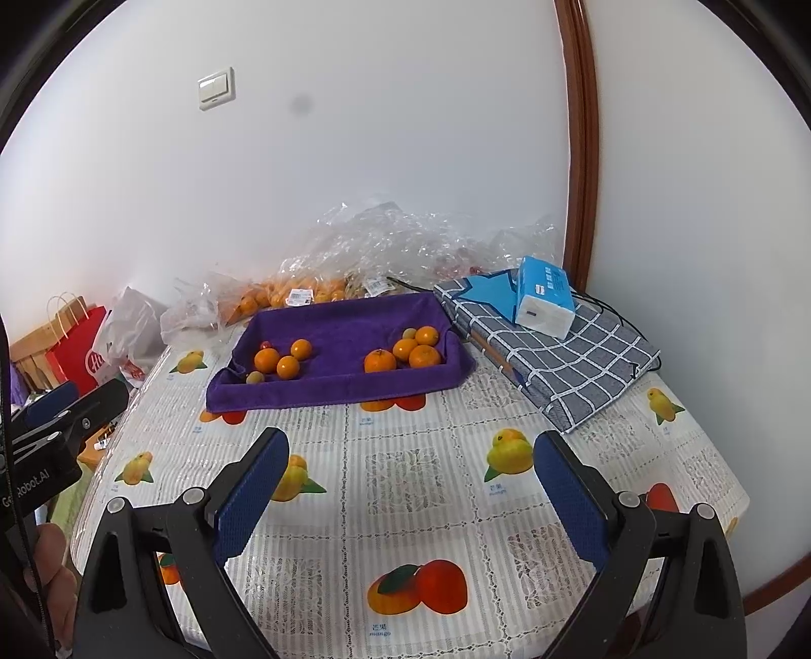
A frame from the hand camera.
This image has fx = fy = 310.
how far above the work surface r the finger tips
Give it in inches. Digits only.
7.0

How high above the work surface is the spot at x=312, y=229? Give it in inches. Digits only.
5.3

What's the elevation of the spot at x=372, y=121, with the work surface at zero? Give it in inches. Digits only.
13.8

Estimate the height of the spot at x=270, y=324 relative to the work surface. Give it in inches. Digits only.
0.8

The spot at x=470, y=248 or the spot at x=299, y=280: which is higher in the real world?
spot at x=470, y=248

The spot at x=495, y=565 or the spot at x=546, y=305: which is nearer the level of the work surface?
spot at x=495, y=565

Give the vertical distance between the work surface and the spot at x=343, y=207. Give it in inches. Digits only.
6.7

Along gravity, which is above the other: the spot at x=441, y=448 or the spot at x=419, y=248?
spot at x=419, y=248

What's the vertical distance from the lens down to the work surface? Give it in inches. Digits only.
11.1

